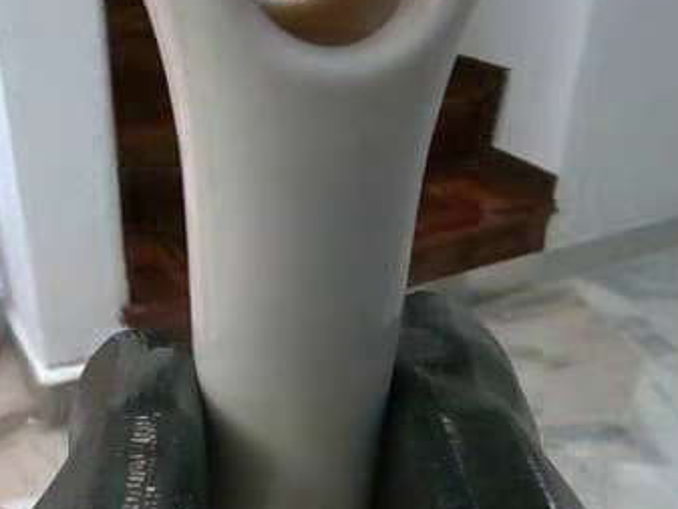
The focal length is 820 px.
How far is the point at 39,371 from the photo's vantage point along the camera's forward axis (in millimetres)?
1243

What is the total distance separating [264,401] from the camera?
77mm

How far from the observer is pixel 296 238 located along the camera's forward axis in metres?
0.07

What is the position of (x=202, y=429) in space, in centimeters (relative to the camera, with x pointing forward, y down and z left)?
(7.7, 1.7, 1.3)

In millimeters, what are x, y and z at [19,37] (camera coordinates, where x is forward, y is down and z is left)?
(1005, -271, 398)

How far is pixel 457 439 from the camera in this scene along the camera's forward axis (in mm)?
75

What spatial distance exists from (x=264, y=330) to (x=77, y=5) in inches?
41.48

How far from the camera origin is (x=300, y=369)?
7.5 centimetres

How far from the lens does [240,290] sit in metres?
0.07

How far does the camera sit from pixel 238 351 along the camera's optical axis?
75 millimetres

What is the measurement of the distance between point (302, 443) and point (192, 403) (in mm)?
11

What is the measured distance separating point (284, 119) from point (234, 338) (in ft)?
0.07

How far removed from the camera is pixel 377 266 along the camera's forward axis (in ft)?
0.24

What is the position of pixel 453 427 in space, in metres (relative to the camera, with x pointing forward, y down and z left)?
(0.076, 0.016, -0.010)

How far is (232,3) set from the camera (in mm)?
62
